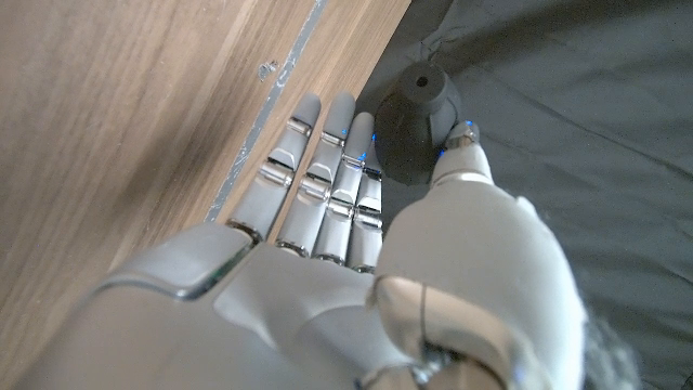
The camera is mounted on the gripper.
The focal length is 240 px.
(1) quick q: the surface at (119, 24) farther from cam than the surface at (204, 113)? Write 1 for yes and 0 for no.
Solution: 0
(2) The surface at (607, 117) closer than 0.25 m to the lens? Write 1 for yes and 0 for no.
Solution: 0
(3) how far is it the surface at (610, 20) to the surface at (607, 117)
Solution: Approx. 0.163 m.
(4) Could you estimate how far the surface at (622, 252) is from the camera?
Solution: Approx. 0.470 m.
